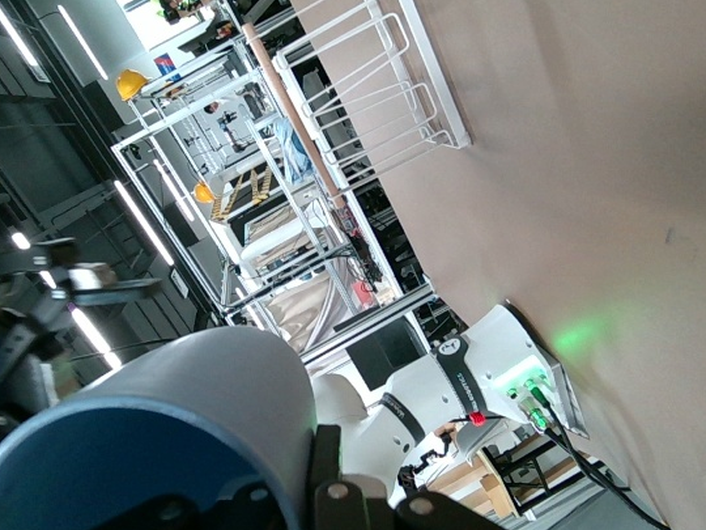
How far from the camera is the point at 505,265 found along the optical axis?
2.522 ft

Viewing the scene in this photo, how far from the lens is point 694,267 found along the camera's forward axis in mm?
354

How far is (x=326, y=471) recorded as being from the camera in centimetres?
12.9

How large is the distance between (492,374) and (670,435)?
0.280 m

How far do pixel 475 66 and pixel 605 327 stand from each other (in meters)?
0.306

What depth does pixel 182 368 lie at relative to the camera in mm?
128

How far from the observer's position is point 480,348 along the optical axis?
0.802m

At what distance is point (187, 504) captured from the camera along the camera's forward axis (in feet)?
0.365

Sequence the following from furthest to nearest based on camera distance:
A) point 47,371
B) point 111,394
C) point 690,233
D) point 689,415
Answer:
point 689,415
point 690,233
point 47,371
point 111,394

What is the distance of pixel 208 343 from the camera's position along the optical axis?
5.95 inches

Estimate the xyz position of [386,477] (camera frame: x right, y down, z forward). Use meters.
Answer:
(0.049, 0.312, 0.743)

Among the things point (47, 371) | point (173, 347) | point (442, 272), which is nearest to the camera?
point (173, 347)

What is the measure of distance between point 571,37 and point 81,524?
38.5 centimetres

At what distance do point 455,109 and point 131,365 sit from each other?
1.830 ft

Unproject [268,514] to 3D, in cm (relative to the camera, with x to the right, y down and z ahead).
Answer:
(-1.8, 5.4, 10.9)

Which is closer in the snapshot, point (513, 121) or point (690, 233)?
point (690, 233)

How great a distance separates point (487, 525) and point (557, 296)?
0.571 m

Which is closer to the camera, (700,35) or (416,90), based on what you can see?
(700,35)

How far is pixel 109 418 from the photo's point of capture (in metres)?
0.153

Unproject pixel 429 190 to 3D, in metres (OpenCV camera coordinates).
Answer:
(0.147, -0.144, 0.979)

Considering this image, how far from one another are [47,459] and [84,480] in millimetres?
19

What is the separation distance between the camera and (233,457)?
0.185m

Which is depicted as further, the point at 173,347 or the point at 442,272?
the point at 442,272
